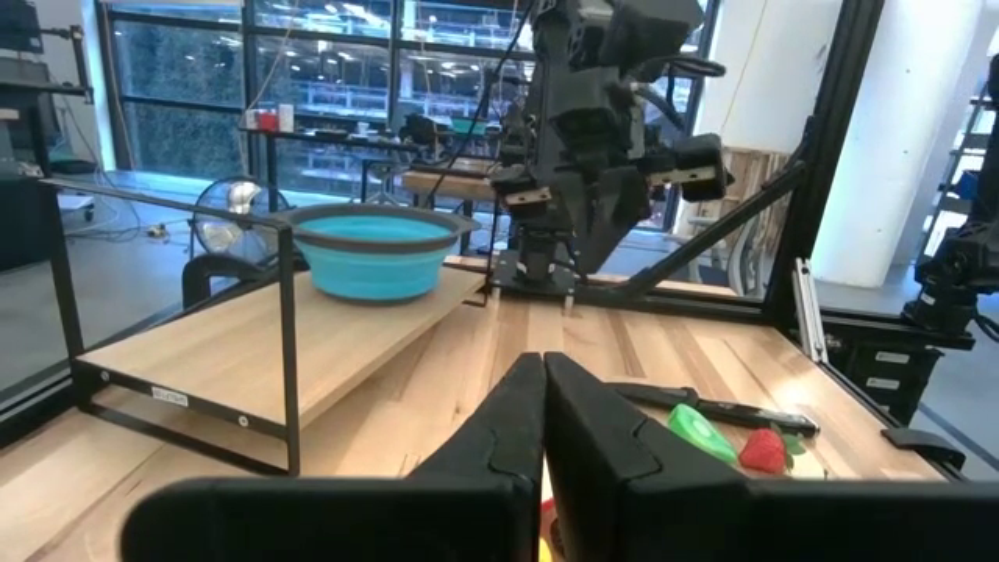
Quick check: is the hand left or right of the blue bowl at (376,247) in the frame?
right
In this photo, is the wooden board at (206,356) on the right or the left side of the gripper?
left
Does a 70cm forward stroke of the gripper leave the fingertips short of the blue bowl at (376,247)?
no
quick one: in the image, would the wooden board at (206,356) go down or up to get to the blue bowl at (376,247)?
up
Does a forward move of 13cm leave the gripper's fingertips short of the wooden board at (206,356)?
yes
